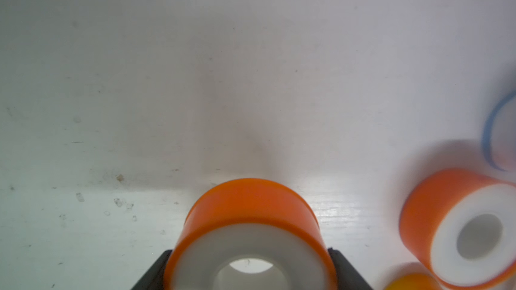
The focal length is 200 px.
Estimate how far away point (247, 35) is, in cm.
11.0
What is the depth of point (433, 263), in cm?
12.5
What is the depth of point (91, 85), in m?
0.110
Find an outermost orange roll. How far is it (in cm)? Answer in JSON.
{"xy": [453, 236], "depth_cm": 12.3}
